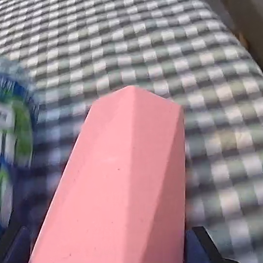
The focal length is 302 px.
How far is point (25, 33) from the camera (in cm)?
29.4
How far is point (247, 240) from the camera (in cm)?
13.6
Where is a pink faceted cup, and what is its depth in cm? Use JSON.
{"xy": [118, 209], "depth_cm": 10.1}
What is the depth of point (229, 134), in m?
0.171
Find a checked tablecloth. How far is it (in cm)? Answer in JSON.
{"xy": [107, 29], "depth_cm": 25.8}
